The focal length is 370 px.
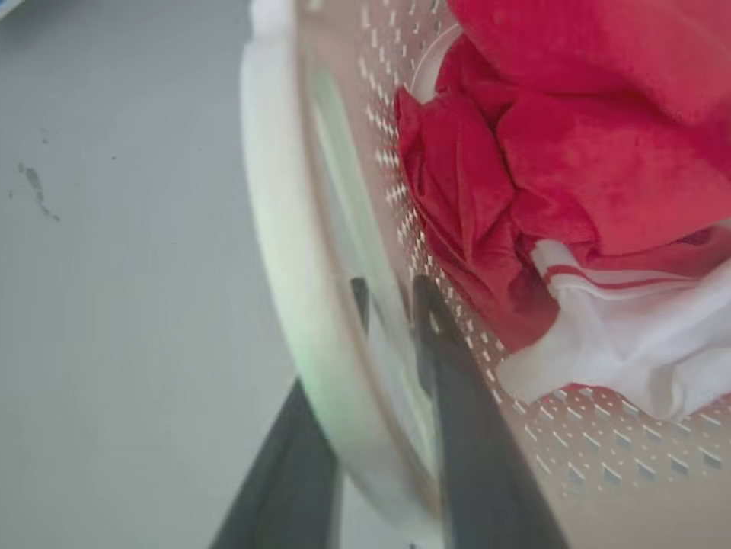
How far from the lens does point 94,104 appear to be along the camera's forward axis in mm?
253

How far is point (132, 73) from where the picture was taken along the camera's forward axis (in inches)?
9.49

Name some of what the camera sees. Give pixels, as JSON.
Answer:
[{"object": "white loop handle", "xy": [274, 228]}]

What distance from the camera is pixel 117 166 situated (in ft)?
0.848

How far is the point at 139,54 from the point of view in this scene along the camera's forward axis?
9.29 inches

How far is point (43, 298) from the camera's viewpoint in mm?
295

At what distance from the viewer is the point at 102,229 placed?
0.884 ft
